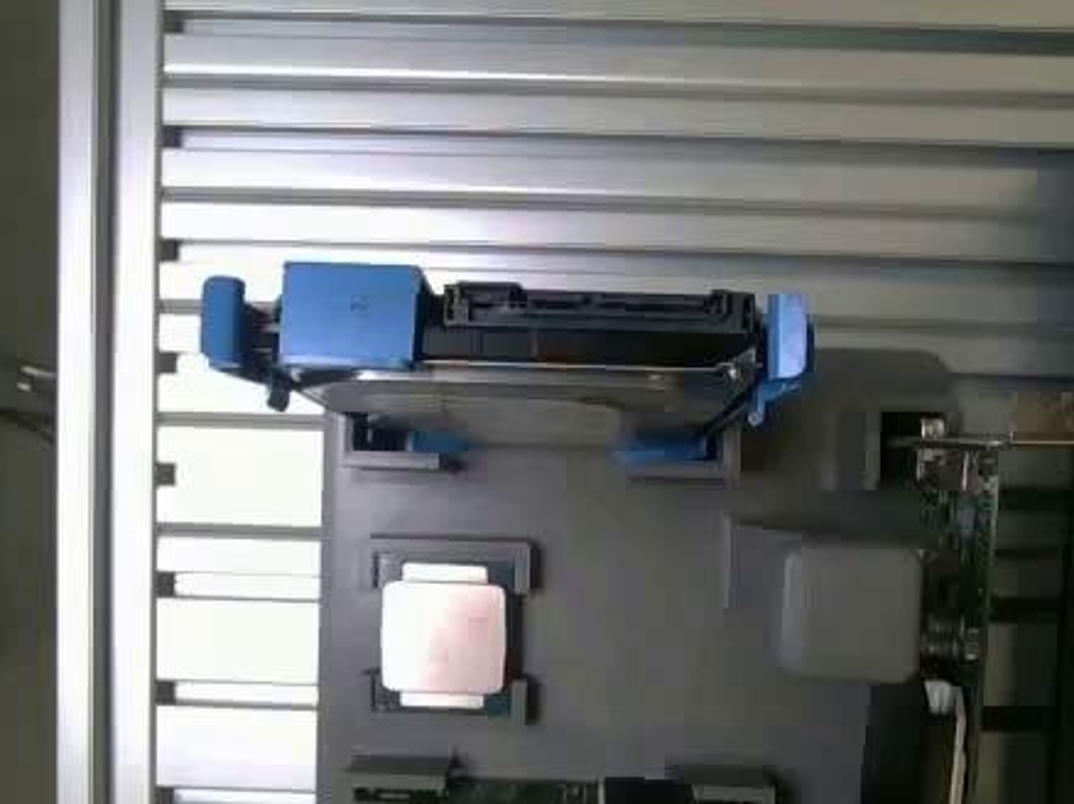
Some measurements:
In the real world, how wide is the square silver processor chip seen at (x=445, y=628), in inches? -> approx. 1.7 in
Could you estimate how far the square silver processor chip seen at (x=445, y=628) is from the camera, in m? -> approx. 0.325 m
